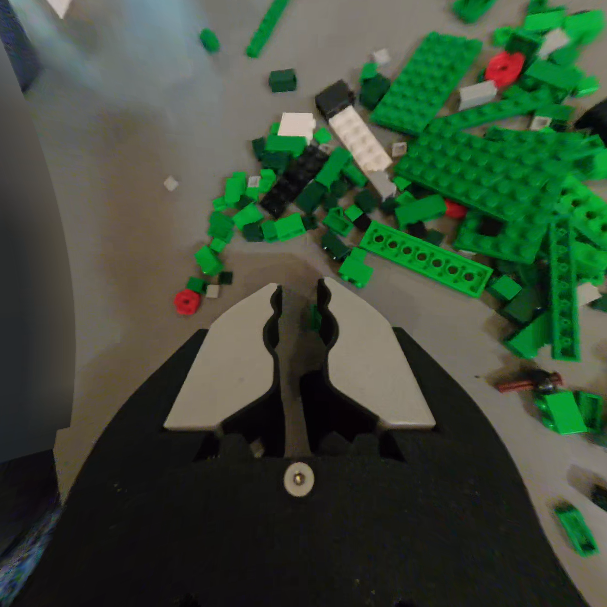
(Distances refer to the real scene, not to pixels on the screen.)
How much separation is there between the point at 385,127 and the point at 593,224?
115 mm

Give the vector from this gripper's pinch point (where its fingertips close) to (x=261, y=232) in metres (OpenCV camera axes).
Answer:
(-0.024, -0.034, 0.011)

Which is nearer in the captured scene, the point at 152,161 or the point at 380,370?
the point at 380,370

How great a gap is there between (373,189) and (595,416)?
14.8 cm

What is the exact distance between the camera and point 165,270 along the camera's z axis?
17.2 centimetres

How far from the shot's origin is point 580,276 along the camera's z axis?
118mm

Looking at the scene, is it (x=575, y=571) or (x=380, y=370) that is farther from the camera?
(x=575, y=571)

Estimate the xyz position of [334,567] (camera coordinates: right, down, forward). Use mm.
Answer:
(5, 41, 40)

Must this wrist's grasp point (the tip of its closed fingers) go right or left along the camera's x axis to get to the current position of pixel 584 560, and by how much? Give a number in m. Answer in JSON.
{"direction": "right", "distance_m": 0.117}

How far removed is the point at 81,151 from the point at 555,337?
0.33 metres

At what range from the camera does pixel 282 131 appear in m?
0.16

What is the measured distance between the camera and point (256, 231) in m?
0.15

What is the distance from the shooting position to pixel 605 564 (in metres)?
0.10

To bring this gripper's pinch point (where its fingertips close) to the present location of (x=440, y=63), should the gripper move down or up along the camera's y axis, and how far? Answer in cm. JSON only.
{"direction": "up", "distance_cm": 12.5}

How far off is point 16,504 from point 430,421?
339 mm

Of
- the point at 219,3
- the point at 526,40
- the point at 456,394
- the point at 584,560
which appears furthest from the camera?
the point at 219,3

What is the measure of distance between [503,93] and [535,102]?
0.02 metres

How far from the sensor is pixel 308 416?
0.14 m

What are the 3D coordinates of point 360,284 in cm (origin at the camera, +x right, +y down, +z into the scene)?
(3.1, -1.0, 13.7)

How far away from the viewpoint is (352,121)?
0.15m

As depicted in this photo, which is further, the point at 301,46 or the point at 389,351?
the point at 301,46

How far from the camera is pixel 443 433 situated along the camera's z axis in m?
0.06

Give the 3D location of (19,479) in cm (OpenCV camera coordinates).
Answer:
(-23.5, 14.5, 21.0)

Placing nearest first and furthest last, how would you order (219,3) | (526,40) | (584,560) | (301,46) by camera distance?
(584,560)
(526,40)
(301,46)
(219,3)

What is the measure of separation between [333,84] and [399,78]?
1.50 inches

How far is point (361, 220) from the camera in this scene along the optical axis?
144mm

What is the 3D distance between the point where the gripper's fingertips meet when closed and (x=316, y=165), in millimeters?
74
